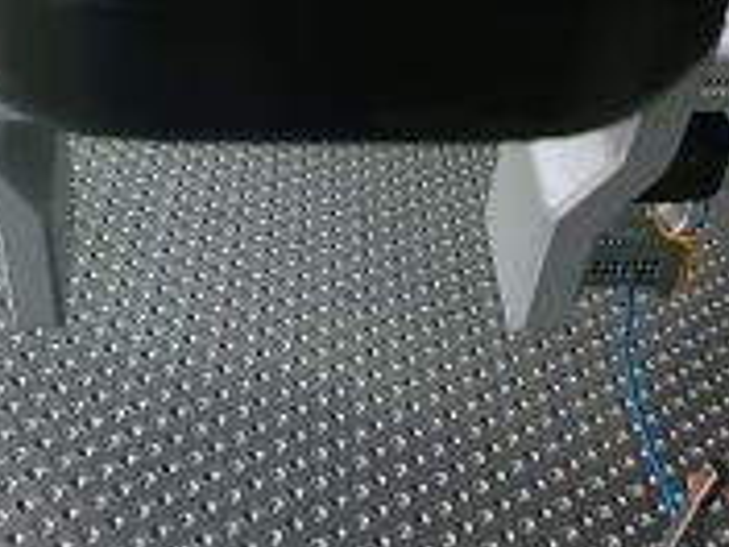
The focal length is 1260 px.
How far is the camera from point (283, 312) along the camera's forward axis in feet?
2.313

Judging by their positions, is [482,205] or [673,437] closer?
[673,437]

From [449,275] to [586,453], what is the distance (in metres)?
0.154

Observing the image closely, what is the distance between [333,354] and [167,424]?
0.117 m

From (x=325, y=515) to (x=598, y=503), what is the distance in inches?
5.61

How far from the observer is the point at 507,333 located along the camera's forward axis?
0.744 metres

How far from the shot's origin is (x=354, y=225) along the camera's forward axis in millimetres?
800

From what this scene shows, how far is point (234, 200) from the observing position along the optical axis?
2.590 ft

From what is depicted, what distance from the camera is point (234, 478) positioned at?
585 millimetres

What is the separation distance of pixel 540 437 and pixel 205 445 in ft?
0.593

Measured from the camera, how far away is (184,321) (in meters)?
0.675

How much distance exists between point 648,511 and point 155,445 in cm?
24.3

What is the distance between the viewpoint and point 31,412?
1.919ft

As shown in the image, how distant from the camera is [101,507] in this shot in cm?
54.8

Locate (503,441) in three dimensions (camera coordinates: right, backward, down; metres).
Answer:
(0.070, -0.659, 0.085)

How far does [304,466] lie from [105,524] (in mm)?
106

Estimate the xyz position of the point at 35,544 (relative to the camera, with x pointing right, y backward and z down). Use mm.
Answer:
(-138, -522, 115)

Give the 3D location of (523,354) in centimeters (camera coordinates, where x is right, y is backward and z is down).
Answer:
(8.9, -73.0, 4.5)

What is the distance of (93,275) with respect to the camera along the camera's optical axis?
27.02 inches

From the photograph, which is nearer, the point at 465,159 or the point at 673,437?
the point at 673,437
